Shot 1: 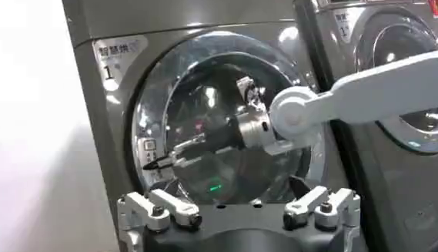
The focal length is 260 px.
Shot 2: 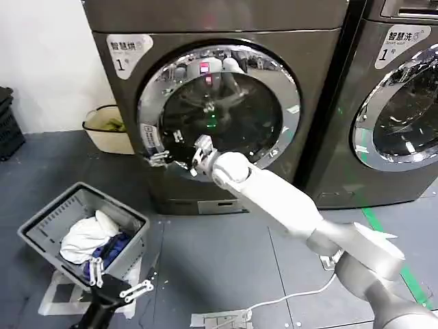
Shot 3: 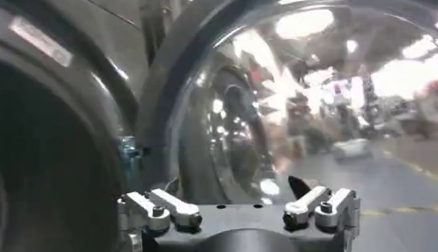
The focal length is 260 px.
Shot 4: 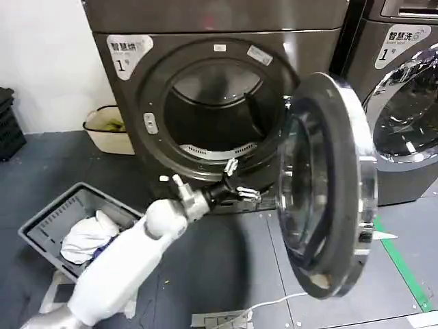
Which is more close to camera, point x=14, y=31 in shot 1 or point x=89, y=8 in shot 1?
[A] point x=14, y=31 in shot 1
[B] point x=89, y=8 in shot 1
[B]
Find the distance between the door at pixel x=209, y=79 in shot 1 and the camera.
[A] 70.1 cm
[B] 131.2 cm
[A]
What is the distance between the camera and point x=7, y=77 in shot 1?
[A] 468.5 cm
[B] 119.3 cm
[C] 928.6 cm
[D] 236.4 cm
[B]
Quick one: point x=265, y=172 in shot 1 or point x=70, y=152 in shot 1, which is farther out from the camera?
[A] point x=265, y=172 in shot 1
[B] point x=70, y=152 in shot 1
[B]
